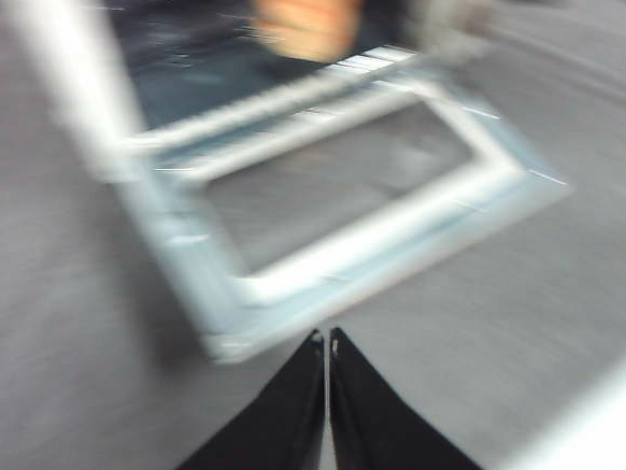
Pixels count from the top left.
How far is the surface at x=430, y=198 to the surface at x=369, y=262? Close to 11.2 centimetres.
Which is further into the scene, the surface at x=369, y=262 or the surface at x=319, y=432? The surface at x=369, y=262.
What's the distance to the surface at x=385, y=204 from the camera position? 39.6 centimetres or so.
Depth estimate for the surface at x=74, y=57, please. The depth is 26.0 centimetres.
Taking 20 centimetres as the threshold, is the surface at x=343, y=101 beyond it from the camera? Yes
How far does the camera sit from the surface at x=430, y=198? 40.2 centimetres from the camera.
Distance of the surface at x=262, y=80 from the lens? Its depth is about 37.6 centimetres.
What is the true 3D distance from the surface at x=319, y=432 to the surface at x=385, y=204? Estimated: 30.4 centimetres.
